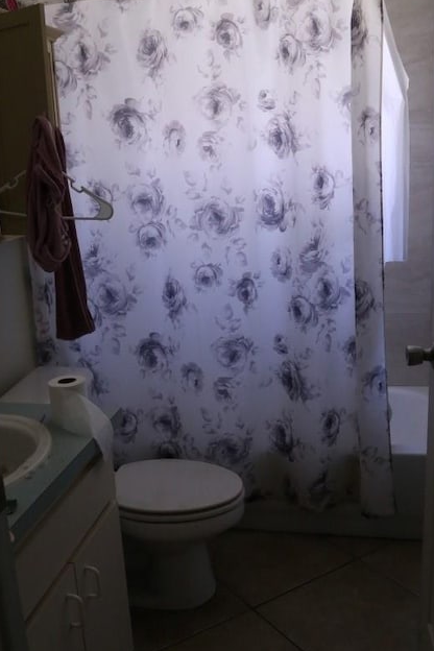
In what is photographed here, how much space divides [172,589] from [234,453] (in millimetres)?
561

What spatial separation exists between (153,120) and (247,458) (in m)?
1.27

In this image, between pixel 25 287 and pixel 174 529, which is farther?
pixel 25 287

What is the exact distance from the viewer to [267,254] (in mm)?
2257

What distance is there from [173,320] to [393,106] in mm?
1044

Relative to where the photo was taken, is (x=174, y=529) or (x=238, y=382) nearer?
(x=174, y=529)

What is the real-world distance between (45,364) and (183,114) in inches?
40.8

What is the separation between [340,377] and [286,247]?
19.5 inches

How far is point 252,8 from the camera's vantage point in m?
2.09

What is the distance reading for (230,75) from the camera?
213 cm

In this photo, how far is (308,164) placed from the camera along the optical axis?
7.08 feet

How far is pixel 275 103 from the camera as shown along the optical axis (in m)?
2.13

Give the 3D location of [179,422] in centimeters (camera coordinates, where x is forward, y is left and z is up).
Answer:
(245, 14, -36)

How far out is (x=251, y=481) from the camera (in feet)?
8.21

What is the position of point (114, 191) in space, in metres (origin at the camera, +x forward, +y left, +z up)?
(2.26, 0.36, 0.47)

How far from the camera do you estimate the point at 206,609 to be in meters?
2.13

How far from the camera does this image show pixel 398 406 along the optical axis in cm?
289

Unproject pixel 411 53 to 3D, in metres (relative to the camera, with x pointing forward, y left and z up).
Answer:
(2.71, -0.80, 1.12)

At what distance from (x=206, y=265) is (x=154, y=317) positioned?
27 centimetres

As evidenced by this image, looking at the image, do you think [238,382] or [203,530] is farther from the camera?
[238,382]

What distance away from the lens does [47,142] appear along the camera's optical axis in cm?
167
